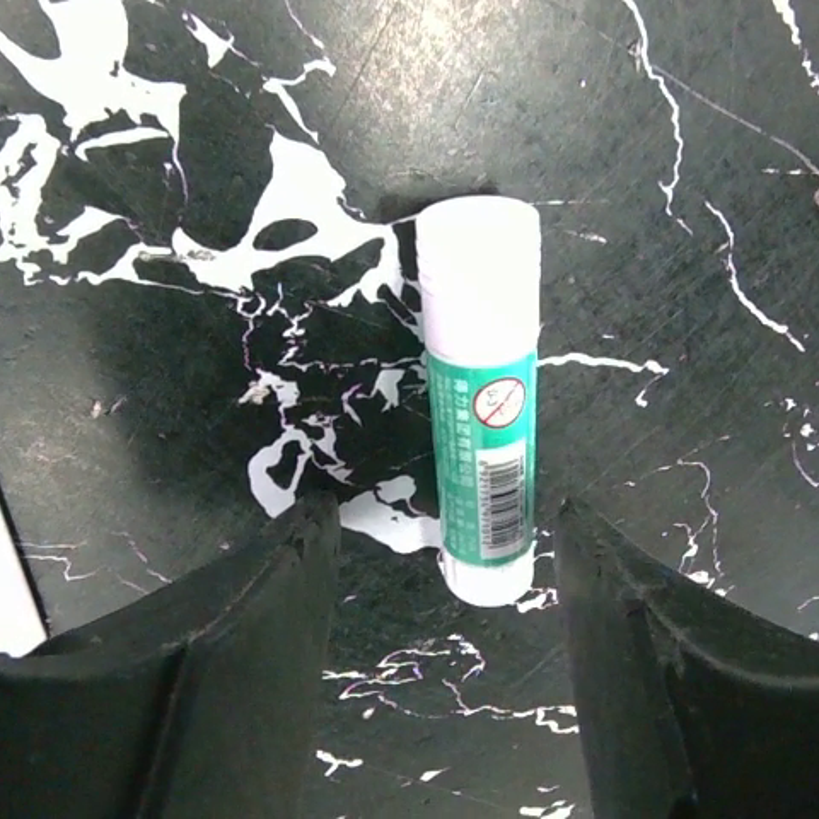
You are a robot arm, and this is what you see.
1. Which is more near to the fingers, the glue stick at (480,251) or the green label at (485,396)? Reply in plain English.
The green label is nearer.
